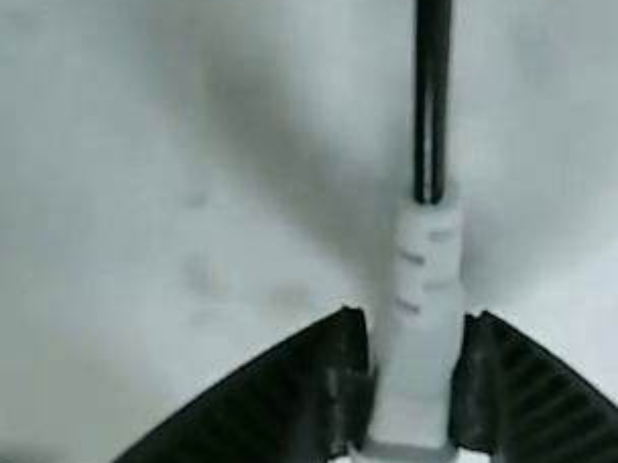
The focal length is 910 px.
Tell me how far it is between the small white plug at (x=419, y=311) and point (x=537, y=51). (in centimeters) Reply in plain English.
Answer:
Taking depth into account, the small white plug at (x=419, y=311) and point (x=537, y=51) are 4cm apart.
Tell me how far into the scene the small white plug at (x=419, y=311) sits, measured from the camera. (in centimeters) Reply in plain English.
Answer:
The range from the camera to the small white plug at (x=419, y=311) is 11cm.
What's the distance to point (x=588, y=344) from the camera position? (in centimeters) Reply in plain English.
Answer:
Point (x=588, y=344) appears at a camera distance of 12cm.
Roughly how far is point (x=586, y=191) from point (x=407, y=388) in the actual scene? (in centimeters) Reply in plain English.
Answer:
Straight-line distance, point (x=586, y=191) to point (x=407, y=388): 4cm.
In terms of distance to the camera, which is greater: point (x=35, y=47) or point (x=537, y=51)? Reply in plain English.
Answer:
Of point (x=35, y=47) and point (x=537, y=51), the one sitting further away is point (x=35, y=47).
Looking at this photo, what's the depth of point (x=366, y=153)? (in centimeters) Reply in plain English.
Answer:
Relative to the camera, point (x=366, y=153) sits at a depth of 11cm.
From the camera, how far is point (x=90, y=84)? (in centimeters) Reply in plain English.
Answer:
Along the camera's viewing axis, point (x=90, y=84) is 11cm out.
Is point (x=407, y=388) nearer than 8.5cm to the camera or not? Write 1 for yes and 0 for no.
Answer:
0
